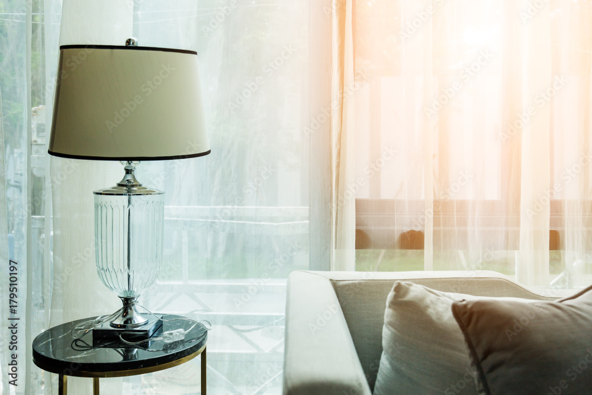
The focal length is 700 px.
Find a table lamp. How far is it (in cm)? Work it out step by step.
Location: (127, 133)
Opposite edges: (127, 41), (132, 334)
Apparent size = √((132 - 127)² + (334 - 41)²) = 293 px
True size ≈ 70.6 cm
Distance from the camera = focal length · true size / apparent size = 700 · 70.6 / 293 = 168.7 cm
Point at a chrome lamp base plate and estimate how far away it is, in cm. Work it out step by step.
Location: (129, 333)
Opposite edges: (92, 338), (161, 326)
Apparent size = √((161 - 92)² + (338 - 326)²) = 70 px
True size ≈ 18.0 cm
Distance from the camera = focal length · true size / apparent size = 700 · 18.0 / 70 = 180.0 cm
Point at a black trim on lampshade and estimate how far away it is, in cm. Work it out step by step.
Location: (130, 157)
Opposite edges: (47, 153), (211, 151)
Apparent size = √((211 - 47)² + (153 - 151)²) = 164 px
True size ≈ 38.8 cm
Distance from the camera = focal length · true size / apparent size = 700 · 38.8 / 164 = 165.6 cm
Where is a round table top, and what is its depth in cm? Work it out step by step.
Location: (113, 352)
Opposite edges: (32, 356), (204, 346)
Apparent size = √((204 - 32)² + (356 - 346)²) = 172 px
True size ≈ 42.0 cm
Distance from the camera = focal length · true size / apparent size = 700 · 42.0 / 172 = 170.9 cm
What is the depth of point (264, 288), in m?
2.352
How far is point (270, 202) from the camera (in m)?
2.331
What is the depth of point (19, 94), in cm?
223.8
